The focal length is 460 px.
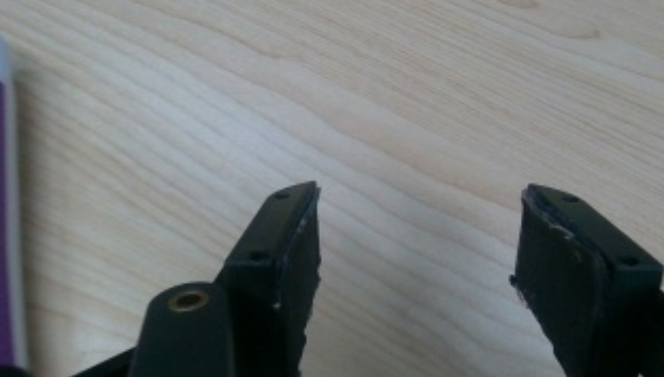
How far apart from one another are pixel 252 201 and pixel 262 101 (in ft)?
0.144

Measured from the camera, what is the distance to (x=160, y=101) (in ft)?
0.611

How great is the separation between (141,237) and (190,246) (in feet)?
0.055

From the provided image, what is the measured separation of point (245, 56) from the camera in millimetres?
198

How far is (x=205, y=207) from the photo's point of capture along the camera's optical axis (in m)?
0.167

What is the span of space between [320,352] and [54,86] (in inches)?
5.65

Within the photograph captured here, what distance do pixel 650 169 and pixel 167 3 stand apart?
0.714 ft

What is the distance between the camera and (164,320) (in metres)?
0.068

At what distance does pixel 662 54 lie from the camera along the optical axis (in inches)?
8.26

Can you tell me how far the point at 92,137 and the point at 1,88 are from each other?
30 mm

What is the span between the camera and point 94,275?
6.11 inches

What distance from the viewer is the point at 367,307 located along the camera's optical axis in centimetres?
15.3

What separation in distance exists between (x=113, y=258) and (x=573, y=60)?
0.206 meters

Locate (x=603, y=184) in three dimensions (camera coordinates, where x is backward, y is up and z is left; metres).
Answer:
(-0.177, 0.002, -0.109)

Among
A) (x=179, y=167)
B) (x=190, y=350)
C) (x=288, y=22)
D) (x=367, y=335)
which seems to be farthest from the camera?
(x=288, y=22)

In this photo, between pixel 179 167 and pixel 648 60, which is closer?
pixel 179 167

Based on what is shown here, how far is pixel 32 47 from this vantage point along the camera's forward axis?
0.196m

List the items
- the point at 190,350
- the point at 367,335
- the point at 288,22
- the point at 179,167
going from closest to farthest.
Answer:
the point at 190,350
the point at 367,335
the point at 179,167
the point at 288,22

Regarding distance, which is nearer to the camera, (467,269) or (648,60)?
(467,269)

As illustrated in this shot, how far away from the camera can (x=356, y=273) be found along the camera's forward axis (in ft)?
0.517

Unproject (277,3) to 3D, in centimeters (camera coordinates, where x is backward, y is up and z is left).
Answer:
(-21.2, 8.3, 2.4)

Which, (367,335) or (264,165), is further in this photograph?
(264,165)

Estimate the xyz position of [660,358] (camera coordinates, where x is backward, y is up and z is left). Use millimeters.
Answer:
(-65, -26, -50)
